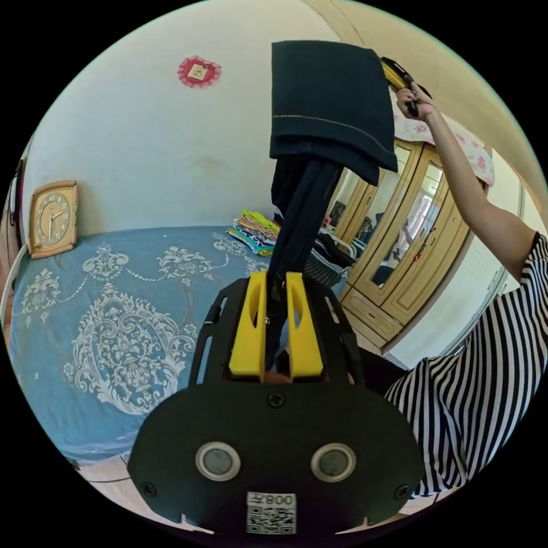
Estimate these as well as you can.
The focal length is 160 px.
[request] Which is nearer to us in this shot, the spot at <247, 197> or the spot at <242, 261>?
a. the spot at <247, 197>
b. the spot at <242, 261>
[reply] b. the spot at <242, 261>
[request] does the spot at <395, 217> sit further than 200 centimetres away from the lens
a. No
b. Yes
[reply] a. No
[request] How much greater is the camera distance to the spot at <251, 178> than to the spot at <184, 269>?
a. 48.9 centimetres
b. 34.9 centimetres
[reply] a. 48.9 centimetres
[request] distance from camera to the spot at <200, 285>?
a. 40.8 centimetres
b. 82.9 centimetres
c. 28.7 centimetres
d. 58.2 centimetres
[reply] d. 58.2 centimetres
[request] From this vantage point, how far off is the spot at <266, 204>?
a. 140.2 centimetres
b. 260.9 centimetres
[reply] a. 140.2 centimetres
